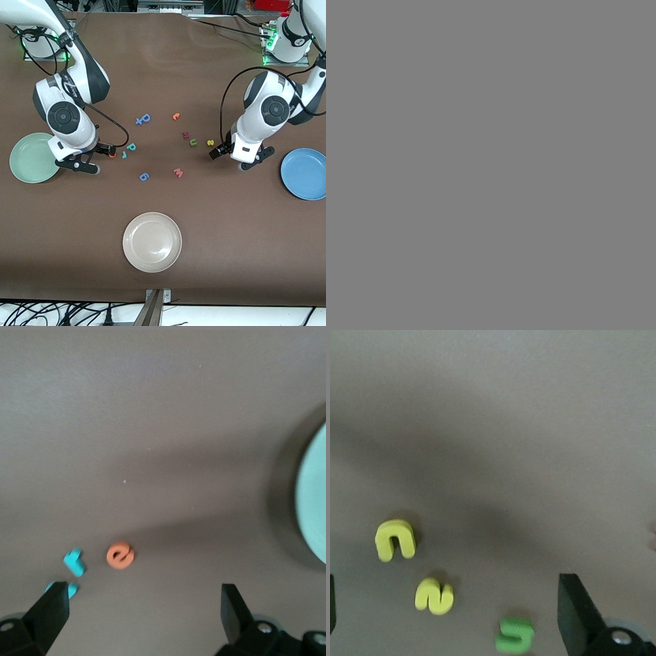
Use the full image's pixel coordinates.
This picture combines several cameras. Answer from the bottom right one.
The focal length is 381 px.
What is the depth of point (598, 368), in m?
0.23
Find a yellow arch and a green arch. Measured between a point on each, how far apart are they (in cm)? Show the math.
Yellow arch: pixel (396, 527), depth ≈ 23.6 cm
Green arch: pixel (515, 633), depth ≈ 26.4 cm
Difference across the image ≈ 11.2 cm
Depth difference = 26.4 - 23.6 = 2.8 cm
Distance = sqrt(difference across the image^2 + depth difference^2) = sqrt(11.2^2 + 2.8^2) = 11.5 cm
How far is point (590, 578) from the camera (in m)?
0.26
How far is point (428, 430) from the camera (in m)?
0.23
